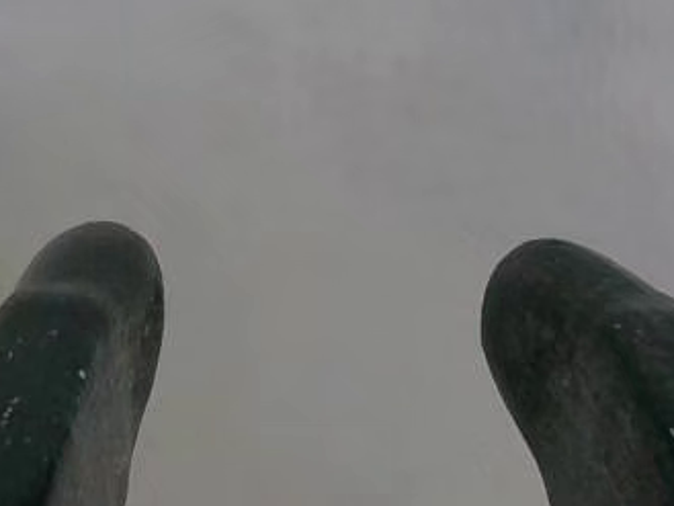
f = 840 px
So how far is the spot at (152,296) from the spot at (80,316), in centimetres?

~2.5 centimetres.

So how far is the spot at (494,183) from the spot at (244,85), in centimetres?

~7.8 centimetres.

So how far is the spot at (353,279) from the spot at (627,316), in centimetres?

~18.6 centimetres.

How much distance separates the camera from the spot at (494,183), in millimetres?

~234 millimetres.

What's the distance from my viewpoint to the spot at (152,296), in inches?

~3.8 inches.

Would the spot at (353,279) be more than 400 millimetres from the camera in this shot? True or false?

False.

